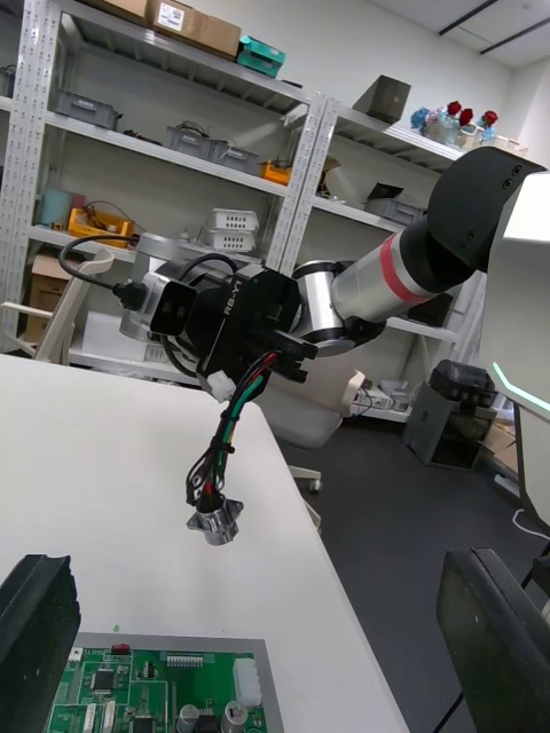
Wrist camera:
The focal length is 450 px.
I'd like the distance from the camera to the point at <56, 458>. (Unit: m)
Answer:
It's roughly 0.691 meters from the lens.
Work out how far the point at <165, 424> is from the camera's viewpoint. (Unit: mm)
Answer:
About 901 millimeters.
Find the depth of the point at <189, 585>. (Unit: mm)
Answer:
532 millimeters from the camera.
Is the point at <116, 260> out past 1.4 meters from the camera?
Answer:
yes
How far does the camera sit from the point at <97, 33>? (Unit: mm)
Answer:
It's about 2528 millimeters away.
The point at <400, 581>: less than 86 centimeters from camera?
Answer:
no
